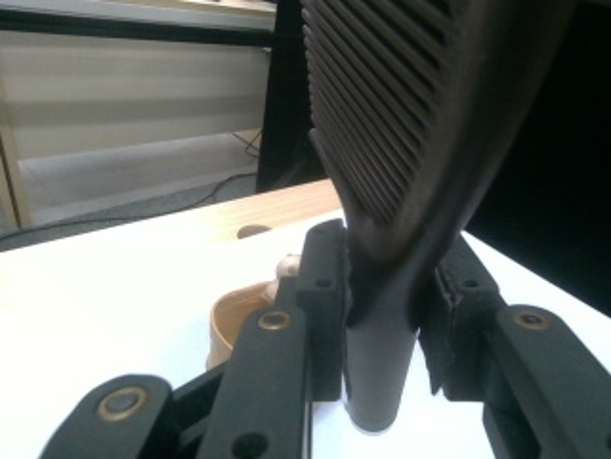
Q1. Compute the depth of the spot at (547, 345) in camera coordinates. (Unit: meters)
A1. 0.06

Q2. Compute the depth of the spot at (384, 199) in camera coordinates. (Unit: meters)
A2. 0.07

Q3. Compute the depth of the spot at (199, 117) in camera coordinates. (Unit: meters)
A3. 1.64

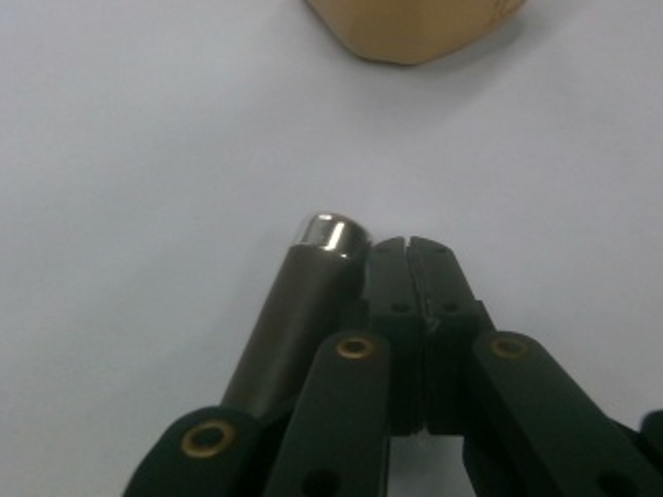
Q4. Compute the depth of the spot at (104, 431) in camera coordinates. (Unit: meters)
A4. 0.10

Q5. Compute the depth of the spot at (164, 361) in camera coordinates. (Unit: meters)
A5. 0.11

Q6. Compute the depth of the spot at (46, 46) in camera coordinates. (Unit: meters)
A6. 0.15

